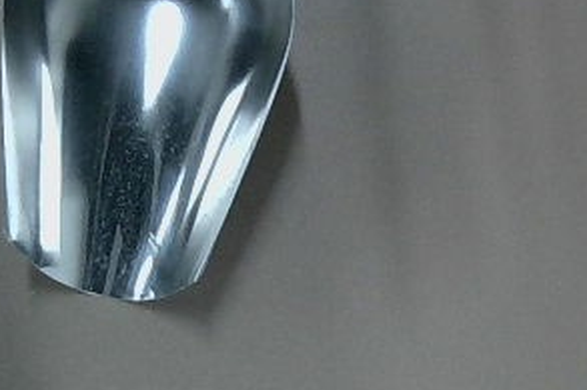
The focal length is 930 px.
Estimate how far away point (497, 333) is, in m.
0.35
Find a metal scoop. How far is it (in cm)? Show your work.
Location: (149, 3)
Endpoints: (2, 49), (282, 62)
Apparent size = √((282 - 2)² + (62 - 49)²) = 280 px
Actual size ≈ 9.4 cm
Depth = focal length × actual size / apparent size = 930 × 9.4 / 280 = 31.2 cm
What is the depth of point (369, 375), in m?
0.35
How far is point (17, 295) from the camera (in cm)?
34.0
